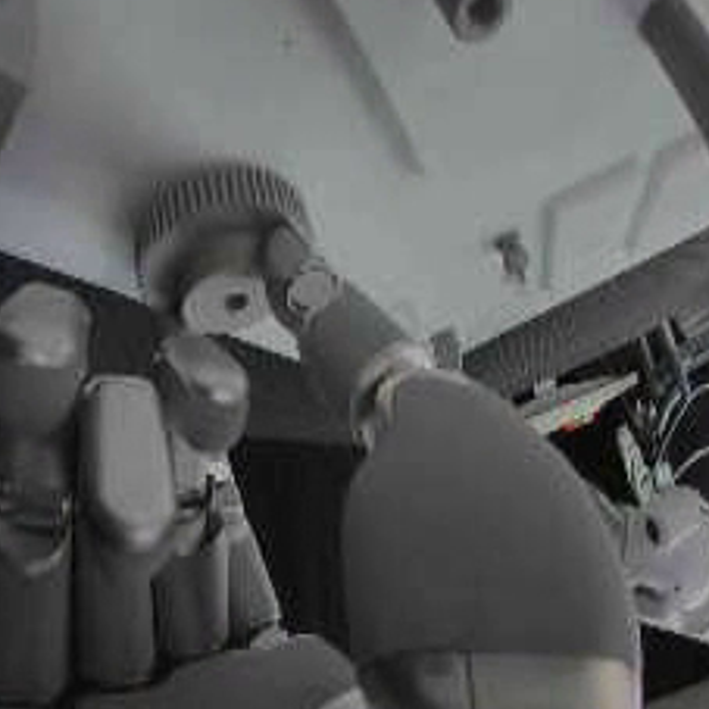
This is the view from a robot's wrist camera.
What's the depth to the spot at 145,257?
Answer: approximately 11 centimetres
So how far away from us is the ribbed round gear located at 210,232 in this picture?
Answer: approximately 11 centimetres
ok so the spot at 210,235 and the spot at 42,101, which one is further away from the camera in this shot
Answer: the spot at 210,235
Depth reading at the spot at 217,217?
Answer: approximately 11 centimetres
